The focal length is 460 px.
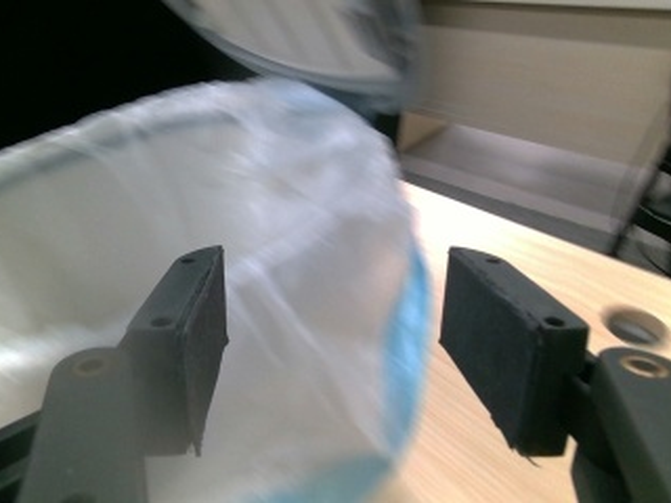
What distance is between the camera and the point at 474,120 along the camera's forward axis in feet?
6.544

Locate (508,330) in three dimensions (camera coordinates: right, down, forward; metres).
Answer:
(0.029, 0.013, 0.080)

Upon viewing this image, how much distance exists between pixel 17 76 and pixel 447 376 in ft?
2.293

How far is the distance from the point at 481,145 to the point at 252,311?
210.8 cm

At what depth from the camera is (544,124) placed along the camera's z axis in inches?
70.33

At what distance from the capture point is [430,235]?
55.9cm

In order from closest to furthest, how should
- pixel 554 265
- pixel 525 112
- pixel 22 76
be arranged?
pixel 554 265
pixel 22 76
pixel 525 112

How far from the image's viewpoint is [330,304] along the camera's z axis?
0.556 ft

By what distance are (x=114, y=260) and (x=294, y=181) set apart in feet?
0.455

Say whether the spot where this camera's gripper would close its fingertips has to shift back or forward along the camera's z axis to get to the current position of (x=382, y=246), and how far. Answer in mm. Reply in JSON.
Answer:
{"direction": "forward", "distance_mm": 72}

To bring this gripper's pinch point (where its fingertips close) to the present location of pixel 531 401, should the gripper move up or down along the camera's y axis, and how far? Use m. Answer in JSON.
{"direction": "down", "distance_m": 0.018}

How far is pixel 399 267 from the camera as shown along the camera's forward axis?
0.653 feet

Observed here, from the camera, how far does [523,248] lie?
53.1 centimetres

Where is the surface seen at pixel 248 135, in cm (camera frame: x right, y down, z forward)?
(-5.5, -7.2, 28.0)

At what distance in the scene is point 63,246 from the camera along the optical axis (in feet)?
0.894

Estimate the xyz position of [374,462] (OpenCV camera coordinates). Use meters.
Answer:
(0.015, 0.084, 0.184)

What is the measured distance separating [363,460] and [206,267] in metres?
0.128

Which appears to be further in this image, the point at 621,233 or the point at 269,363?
the point at 621,233

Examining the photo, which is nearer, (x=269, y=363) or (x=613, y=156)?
(x=269, y=363)

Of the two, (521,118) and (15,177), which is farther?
(521,118)

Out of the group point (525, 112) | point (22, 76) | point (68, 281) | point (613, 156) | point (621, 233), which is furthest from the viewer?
point (525, 112)

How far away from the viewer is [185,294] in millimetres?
78

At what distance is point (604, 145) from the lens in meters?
1.669

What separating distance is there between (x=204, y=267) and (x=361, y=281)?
0.326 feet

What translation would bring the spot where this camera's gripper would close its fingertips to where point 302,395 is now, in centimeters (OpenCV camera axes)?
(-1.1, 4.5, 5.1)

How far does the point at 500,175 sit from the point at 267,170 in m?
1.843

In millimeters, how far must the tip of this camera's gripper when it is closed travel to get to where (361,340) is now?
83
